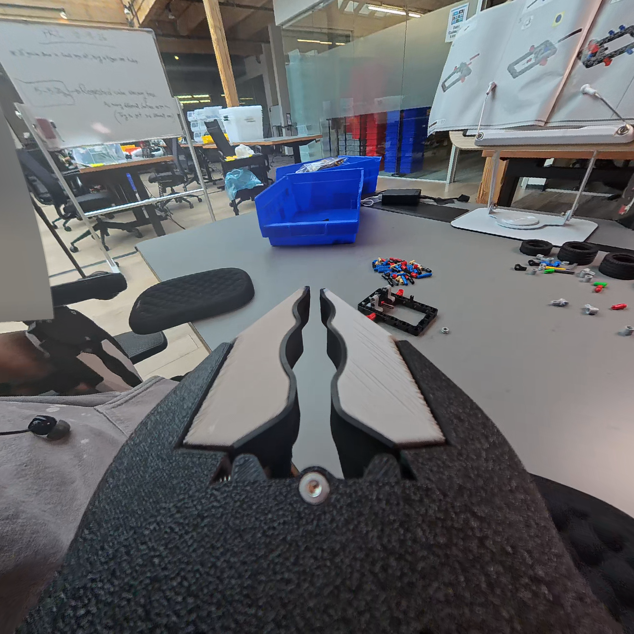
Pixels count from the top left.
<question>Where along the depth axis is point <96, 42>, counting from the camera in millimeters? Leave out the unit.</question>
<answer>1683</answer>
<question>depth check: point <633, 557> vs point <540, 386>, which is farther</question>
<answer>point <540, 386></answer>
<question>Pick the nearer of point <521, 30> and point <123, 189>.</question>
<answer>point <521, 30></answer>
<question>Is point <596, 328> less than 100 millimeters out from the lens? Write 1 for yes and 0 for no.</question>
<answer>0</answer>
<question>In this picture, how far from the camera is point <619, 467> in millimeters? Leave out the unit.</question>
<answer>186</answer>
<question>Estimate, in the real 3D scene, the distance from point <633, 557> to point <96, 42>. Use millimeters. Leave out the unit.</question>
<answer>2874</answer>
